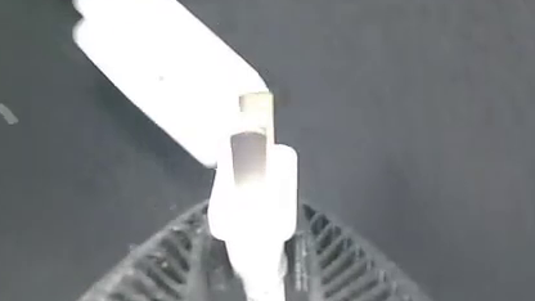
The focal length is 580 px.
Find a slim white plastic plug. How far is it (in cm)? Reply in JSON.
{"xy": [175, 70], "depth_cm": 16.7}
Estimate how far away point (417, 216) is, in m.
0.193
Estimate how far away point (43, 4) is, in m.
0.180
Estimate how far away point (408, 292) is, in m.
0.099
